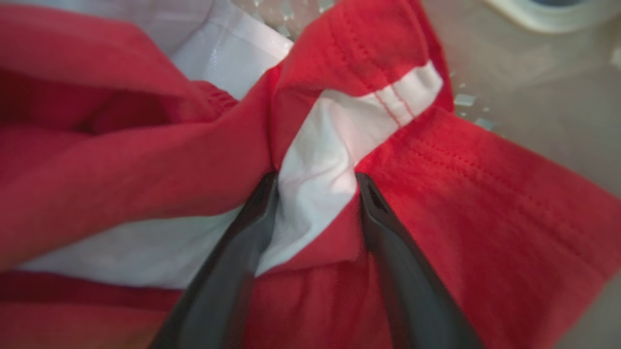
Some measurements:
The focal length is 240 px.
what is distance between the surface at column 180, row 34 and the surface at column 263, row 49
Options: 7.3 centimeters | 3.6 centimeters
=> 3.6 centimeters
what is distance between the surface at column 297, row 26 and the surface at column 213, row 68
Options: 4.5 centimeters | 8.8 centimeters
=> 4.5 centimeters
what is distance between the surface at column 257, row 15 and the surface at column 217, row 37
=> 2.2 centimeters
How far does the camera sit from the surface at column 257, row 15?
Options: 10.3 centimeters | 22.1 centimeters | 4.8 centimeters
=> 10.3 centimeters
